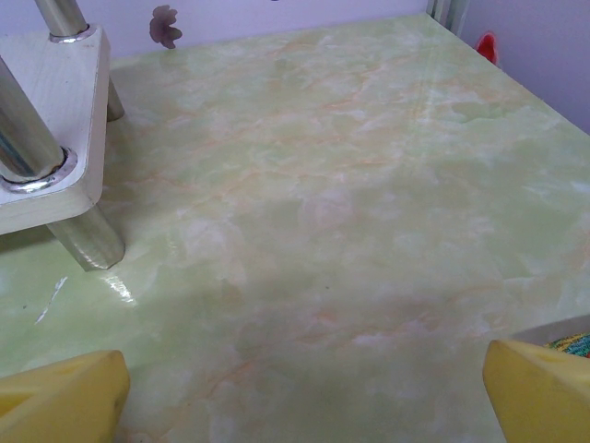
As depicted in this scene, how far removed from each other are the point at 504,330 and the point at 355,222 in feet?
0.305

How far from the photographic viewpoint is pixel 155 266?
7.83 inches

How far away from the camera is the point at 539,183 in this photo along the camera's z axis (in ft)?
0.747

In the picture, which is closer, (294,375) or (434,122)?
(294,375)

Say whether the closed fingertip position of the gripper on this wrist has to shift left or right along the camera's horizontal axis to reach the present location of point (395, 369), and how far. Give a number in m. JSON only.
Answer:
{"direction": "right", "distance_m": 0.041}

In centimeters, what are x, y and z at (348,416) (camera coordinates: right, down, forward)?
(2.1, 7.9, 14.5)

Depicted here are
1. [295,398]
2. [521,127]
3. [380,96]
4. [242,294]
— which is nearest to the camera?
[295,398]

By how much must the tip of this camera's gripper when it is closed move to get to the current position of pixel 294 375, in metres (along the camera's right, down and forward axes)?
(-0.003, 0.031, 0.064)

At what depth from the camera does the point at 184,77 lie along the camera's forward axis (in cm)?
34.4

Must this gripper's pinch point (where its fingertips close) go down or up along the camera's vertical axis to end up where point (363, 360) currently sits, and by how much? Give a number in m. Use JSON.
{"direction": "down", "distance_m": 0.025}

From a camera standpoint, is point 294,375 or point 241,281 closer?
point 294,375

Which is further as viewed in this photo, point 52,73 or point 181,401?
point 52,73

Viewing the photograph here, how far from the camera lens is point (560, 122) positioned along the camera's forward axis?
269 millimetres

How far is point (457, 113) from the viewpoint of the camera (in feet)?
0.928

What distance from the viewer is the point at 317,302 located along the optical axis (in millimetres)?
180

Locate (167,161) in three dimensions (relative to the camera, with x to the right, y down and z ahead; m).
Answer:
(-0.095, -0.044, 0.260)

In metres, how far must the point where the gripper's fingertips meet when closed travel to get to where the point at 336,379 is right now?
0.071

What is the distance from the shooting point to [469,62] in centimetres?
33.9

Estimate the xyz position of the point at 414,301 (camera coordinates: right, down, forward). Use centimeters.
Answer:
(5.8, 3.9, 17.8)

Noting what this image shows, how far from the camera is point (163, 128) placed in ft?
0.946

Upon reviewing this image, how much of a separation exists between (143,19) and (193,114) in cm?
15.3

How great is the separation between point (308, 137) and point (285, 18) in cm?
20.6

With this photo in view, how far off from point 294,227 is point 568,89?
0.899 ft

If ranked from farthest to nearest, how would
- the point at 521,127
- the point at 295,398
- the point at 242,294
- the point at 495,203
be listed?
the point at 521,127 → the point at 495,203 → the point at 242,294 → the point at 295,398

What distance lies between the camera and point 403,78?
322 mm

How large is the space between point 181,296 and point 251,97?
0.197m

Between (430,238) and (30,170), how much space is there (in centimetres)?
19.7
